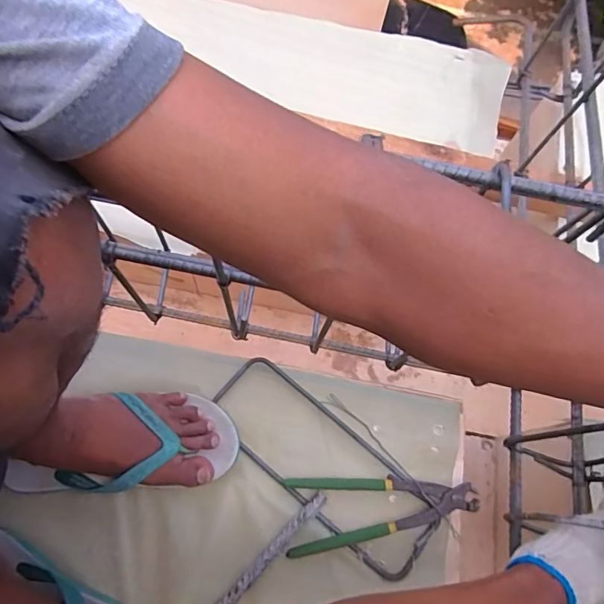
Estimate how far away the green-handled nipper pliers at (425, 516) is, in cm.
52.9
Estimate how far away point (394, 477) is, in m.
0.547
